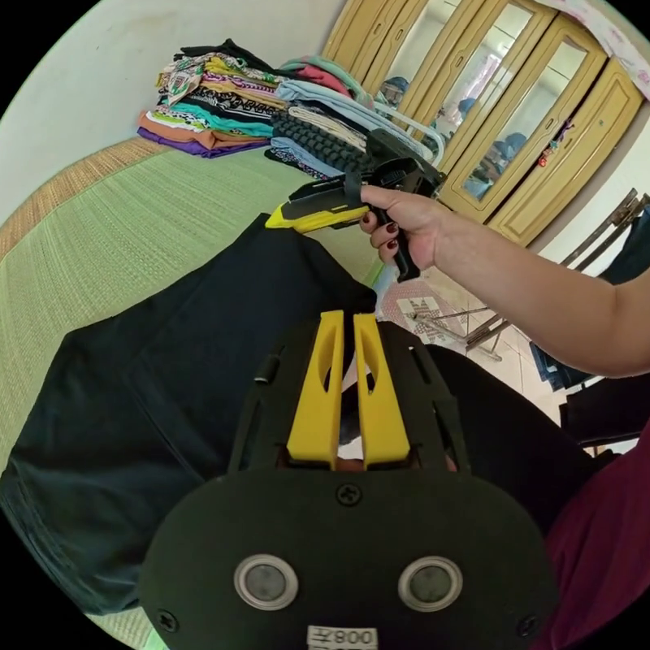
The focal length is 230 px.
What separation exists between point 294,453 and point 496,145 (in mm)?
1957

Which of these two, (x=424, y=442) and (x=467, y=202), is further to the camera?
(x=467, y=202)

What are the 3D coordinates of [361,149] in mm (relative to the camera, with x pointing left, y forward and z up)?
(-94, 548, 514)

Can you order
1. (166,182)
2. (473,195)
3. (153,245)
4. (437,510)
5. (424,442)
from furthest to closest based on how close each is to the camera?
(473,195) → (166,182) → (153,245) → (424,442) → (437,510)

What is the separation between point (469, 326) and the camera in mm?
1565

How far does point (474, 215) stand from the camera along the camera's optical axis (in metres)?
1.413

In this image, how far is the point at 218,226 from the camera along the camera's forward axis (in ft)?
1.471

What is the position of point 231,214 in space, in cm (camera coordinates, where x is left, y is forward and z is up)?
(22.6, 47.9, 25.8)

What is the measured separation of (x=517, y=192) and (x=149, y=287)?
80.29 inches

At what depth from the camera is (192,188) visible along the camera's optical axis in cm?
49.6

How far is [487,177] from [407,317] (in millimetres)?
1241

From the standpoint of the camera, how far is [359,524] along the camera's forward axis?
0.041m

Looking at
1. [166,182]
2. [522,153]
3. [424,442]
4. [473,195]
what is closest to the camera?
[424,442]

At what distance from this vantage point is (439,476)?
47 millimetres

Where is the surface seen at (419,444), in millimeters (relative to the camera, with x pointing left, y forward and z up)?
(-29, 61, -37)

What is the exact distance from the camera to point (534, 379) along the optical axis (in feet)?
5.091

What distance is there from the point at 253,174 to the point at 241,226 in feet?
0.908

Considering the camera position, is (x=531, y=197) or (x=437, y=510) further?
(x=531, y=197)

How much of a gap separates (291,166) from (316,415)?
0.844 metres

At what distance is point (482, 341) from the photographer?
4.262 feet

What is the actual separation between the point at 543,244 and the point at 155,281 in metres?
2.301

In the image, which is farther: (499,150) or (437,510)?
(499,150)

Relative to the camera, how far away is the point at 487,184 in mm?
1217
